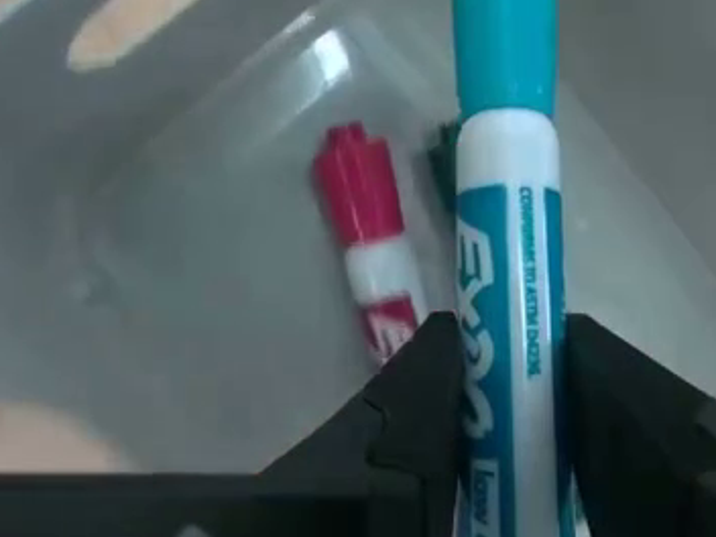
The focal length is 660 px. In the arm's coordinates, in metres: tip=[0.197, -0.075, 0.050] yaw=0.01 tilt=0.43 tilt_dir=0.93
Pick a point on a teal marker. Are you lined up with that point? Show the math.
Teal marker: at (505, 200)
Going straight down, the gripper lands at: (511, 334)
Gap right in the picture: about -0.006 m
Gap up in the picture: about 0.022 m
Picture right, in the arm's axes = (cos(yaw), sin(yaw)) = (cos(0.01), sin(0.01)) = (1.000, 0.010)
Picture up, in the arm's axes = (-sin(yaw), cos(yaw)) = (-0.010, 1.000)
Move = gap right * picture right + gap up * picture up = -0.006 * (1.000, 0.010) + 0.022 * (-0.010, 1.000) = (-0.006, 0.022) m
Target = tip + move = (0.197, -0.075) + (-0.006, 0.022) = (0.191, -0.053) m
Distance to move = sqrt((-0.006)^2 + 0.022^2) = 0.023 m
Lined up (within 0.02 m)? 0.023 >= 0.02, so no
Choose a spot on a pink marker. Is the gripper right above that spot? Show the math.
Pink marker: at (365, 241)
Going straight down, the gripper lands at: (511, 334)
Gap right in the picture: about -0.017 m
Gap up in the picture: about 0.013 m
Picture right, in the arm's axes = (cos(yaw), sin(yaw)) = (cos(0.01), sin(0.01)) = (1.000, 0.010)
Picture up, in the arm's axes = (-sin(yaw), cos(yaw)) = (-0.010, 1.000)
Move = gap right * picture right + gap up * picture up = -0.017 * (1.000, 0.010) + 0.013 * (-0.010, 1.000) = (-0.017, 0.013) m
Target = tip + move = (0.197, -0.075) + (-0.017, 0.013) = (0.180, -0.062) m
Distance to move = sqrt((-0.017)^2 + 0.013^2) = 0.021 m
Lined up (within 0.02 m)? 0.021 >= 0.02, so no
